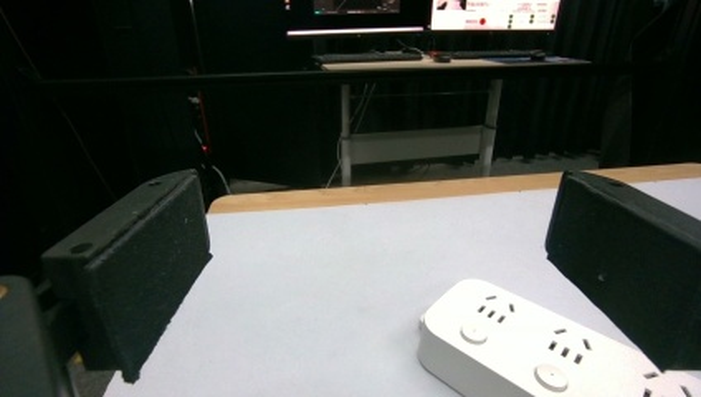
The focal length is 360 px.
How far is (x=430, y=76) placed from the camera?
113.7cm

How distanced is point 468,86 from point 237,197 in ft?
7.116

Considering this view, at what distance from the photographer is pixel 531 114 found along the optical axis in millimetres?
2519

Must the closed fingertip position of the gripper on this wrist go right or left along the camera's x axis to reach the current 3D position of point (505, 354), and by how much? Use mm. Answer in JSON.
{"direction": "right", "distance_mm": 75}

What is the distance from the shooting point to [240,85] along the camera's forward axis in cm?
104.6

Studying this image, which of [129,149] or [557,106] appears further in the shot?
[557,106]

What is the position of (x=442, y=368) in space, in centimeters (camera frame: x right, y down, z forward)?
(5.4, 10.0, 21.2)

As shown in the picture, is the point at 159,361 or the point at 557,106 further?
the point at 557,106

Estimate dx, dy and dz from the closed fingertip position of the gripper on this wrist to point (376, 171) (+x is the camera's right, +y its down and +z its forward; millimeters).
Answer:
(155, -181, 2218)

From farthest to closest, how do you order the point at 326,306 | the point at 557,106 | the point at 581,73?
the point at 557,106 → the point at 581,73 → the point at 326,306

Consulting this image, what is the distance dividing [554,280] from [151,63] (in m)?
1.412

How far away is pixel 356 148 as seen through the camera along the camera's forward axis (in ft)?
6.100

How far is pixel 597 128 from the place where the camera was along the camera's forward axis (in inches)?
102.30

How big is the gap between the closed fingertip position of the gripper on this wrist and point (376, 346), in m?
0.163

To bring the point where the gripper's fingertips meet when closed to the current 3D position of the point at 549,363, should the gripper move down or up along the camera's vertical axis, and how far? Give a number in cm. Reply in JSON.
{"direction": "down", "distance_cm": 8.6}

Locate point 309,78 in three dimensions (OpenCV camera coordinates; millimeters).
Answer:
(-122, -362, 1079)

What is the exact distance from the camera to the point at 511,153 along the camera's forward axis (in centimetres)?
263.3

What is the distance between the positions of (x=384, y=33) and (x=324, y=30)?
275 millimetres

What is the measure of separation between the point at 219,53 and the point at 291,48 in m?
0.383

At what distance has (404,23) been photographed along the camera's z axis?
1.631m

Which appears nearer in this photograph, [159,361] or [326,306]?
[159,361]

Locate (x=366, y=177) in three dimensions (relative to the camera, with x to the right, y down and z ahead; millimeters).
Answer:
(96, -131, 2229)

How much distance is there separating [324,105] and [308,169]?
1.319 feet

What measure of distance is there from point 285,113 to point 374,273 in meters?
1.905

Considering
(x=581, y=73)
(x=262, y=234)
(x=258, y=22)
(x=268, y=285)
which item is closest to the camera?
(x=268, y=285)

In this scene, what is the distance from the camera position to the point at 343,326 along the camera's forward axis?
25.9 cm

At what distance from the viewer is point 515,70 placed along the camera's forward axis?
115.3cm
